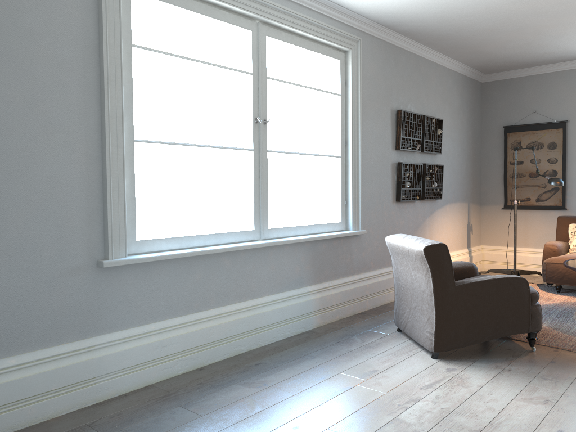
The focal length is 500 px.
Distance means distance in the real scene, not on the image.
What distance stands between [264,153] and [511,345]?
231 cm

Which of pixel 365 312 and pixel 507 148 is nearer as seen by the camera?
pixel 365 312

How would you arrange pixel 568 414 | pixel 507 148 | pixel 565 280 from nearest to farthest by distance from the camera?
1. pixel 568 414
2. pixel 565 280
3. pixel 507 148

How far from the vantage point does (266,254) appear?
3776mm

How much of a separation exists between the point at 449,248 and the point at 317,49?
3.29 metres

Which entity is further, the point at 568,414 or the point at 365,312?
the point at 365,312

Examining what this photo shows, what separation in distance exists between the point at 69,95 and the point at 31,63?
230mm

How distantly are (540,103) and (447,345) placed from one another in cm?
453

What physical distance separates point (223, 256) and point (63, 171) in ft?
4.04

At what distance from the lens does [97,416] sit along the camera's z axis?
101 inches

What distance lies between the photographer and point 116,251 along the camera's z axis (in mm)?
2822

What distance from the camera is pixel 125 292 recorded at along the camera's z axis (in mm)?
2892

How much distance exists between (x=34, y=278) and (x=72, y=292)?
22 centimetres

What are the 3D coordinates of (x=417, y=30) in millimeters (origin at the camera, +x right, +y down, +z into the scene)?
(1289, -1818, 4981)

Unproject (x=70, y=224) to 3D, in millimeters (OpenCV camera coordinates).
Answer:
(-1151, 63, 2640)

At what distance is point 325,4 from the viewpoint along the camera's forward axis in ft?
13.7

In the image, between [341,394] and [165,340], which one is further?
[165,340]

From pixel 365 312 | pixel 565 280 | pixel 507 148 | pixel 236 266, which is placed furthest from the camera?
pixel 507 148

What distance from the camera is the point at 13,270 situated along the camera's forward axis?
2433mm

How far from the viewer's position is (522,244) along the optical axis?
6746mm

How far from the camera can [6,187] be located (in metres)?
2.40

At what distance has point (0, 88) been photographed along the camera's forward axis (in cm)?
237

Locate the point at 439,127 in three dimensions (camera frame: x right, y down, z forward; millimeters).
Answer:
(1795, -1008, 5930)
